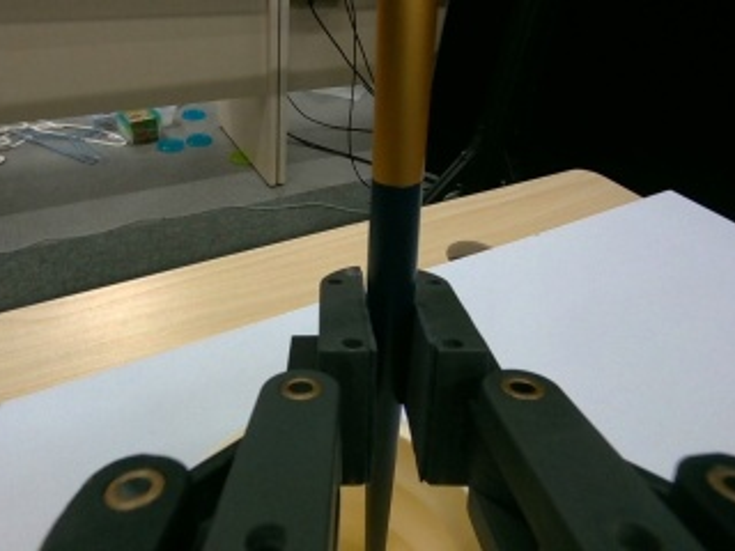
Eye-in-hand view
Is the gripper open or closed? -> Closed around a stick
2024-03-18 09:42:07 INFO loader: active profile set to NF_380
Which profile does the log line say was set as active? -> The active profile was set to NF_380.
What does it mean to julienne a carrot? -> Cut it into thin matchsticks
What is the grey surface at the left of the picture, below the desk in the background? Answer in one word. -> Floor
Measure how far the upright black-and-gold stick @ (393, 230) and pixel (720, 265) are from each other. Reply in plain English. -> The distance of the upright black-and-gold stick @ (393, 230) from pixel (720, 265) is about 454 millimeters.
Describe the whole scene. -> A black robot gripper is at the front, with an upright gold and dark blue stick between its jaws. Behind it is a light wooden table partly covered by a large white sheet. In the background there are cables, a pale desk and some small items on a grey floor.
